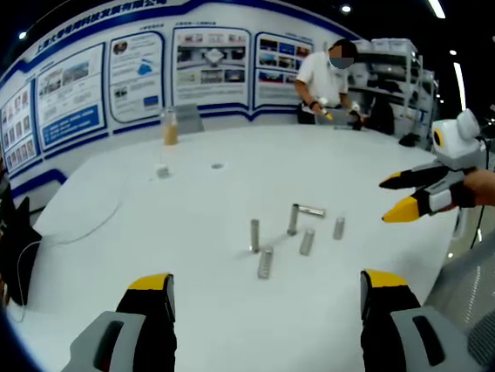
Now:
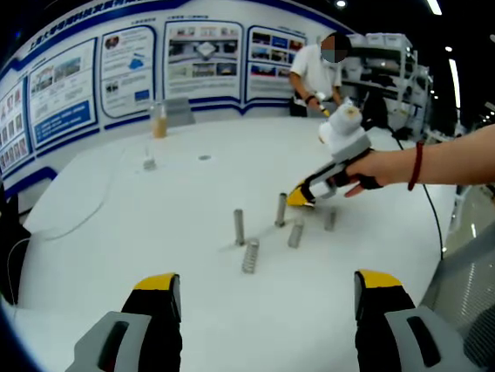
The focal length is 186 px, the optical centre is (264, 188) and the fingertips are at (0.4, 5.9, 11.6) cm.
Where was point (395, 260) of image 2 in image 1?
[399, 264]
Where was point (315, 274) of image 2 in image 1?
[324, 279]
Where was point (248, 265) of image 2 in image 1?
[262, 271]
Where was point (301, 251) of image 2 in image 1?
[312, 258]
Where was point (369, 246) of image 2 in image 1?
[374, 252]
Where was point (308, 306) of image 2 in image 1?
[317, 308]
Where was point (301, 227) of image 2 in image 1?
[311, 235]
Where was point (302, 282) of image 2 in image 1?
[313, 286]
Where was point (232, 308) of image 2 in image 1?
[246, 311]
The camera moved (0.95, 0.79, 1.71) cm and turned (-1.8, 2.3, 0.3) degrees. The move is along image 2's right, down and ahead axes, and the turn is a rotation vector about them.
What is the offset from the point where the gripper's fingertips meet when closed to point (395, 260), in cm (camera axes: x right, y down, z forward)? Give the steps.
In image 1: (399, 264)
Lens distortion: too large to triangulate
Depth: about 22.4 cm
Right of the camera: about 20.9 cm
Down from the camera: about 11.5 cm
Offset = (right, down, depth) - fingertips = (20.9, 11.5, 22.4) - (0.4, 5.9, 11.6) = (20.5, 5.6, 10.8) cm
Is that point where the fingertips would close? no
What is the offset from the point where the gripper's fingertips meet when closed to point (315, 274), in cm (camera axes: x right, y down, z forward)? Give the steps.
In image 1: (324, 279)
Lens distortion: too large to triangulate
Depth: about 21.6 cm
Right of the camera: about 6.6 cm
Down from the camera: about 11.2 cm
Offset = (right, down, depth) - fingertips = (6.6, 11.2, 21.6) - (0.4, 5.9, 11.6) = (6.2, 5.3, 10.0) cm
Is that point where the fingertips would close? no
